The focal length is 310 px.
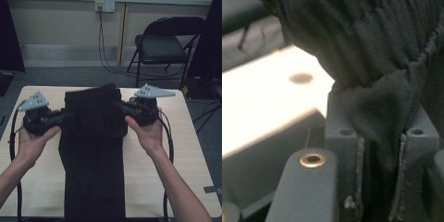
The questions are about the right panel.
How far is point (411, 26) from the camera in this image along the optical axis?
101 mm

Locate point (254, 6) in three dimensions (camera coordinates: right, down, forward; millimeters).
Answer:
(-333, -444, 1308)

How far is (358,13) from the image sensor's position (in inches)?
3.55

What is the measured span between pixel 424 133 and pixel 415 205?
20 millimetres

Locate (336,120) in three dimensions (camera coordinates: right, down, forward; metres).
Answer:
(0.001, 0.003, 0.092)

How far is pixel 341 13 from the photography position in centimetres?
8.9

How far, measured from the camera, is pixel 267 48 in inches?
73.39

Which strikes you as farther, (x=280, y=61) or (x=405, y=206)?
(x=280, y=61)

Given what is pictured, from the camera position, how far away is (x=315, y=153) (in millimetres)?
77

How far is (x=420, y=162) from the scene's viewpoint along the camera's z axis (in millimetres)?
83

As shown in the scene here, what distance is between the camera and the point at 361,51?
0.092 metres

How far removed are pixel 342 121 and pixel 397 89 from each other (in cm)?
1.9

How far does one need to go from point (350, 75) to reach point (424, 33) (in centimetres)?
3.3

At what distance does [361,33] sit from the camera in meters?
0.090

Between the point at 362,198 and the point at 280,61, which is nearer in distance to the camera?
the point at 362,198

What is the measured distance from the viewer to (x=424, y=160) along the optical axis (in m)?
0.082

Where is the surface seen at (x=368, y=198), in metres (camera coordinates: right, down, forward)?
(0.010, 0.025, 0.092)

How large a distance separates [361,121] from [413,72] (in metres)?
0.024

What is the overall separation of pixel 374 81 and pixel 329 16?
24 mm

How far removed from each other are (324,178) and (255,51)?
1.848m
